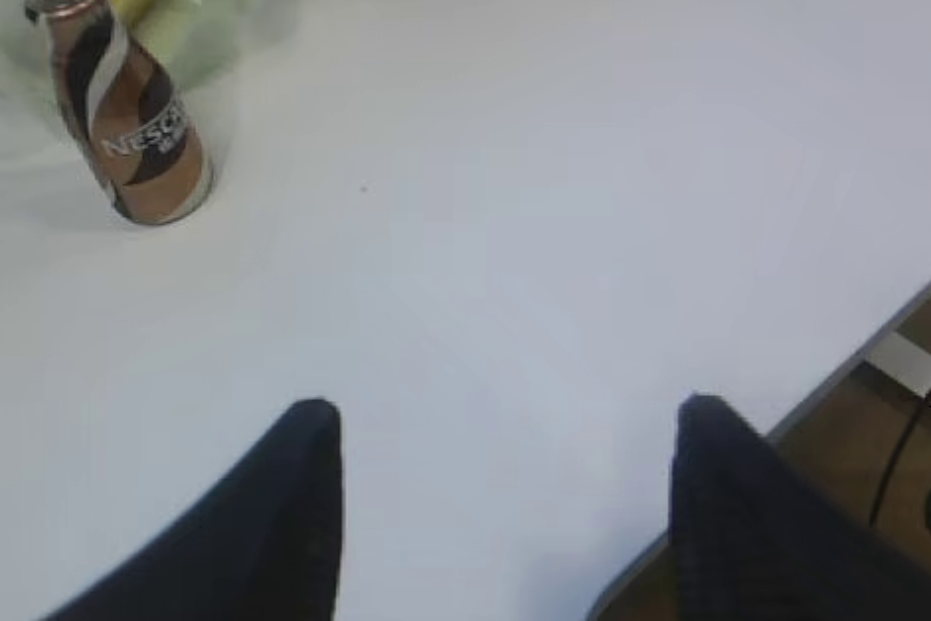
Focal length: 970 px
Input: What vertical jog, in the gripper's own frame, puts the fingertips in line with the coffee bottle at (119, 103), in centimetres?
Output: Shift 5.2 cm down.
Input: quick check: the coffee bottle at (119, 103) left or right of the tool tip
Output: Left!
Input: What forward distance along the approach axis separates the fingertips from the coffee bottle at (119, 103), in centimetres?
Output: About 37.0 cm along the axis.
